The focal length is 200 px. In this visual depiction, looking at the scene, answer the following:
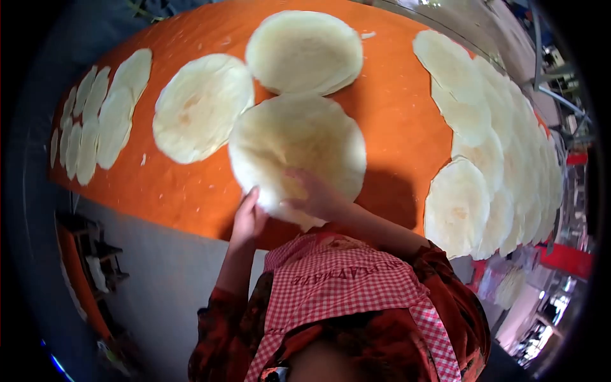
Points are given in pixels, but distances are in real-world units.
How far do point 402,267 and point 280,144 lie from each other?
417 mm

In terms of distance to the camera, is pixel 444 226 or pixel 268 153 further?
pixel 444 226

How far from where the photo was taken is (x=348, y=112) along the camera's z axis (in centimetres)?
53.1

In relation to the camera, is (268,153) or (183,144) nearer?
(268,153)

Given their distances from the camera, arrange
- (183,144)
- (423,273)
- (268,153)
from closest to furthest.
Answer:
(423,273), (268,153), (183,144)

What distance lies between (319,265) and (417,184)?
17.87 inches

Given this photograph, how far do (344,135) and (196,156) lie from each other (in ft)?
1.441

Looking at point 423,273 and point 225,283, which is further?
point 225,283

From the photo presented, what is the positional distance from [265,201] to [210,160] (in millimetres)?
267

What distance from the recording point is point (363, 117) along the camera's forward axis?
21.15 inches

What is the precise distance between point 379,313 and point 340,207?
0.690ft

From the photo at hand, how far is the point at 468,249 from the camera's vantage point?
57.1 centimetres

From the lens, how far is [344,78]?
0.505 meters

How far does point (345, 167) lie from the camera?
1.767 ft

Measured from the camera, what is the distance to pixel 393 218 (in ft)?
1.832

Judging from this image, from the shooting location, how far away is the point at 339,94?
52.5 cm

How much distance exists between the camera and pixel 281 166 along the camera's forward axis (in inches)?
19.03

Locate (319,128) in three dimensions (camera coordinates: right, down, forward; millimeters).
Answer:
(49, -178, 527)

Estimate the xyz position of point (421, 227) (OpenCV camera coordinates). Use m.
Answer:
(0.403, 0.119, 0.568)

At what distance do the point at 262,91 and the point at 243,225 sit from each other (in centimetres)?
38.2

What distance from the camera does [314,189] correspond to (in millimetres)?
362

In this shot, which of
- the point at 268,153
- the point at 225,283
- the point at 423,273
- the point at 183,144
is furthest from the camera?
the point at 183,144

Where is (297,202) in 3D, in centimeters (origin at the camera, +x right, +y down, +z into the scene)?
(-0.9, 1.8, 34.6)
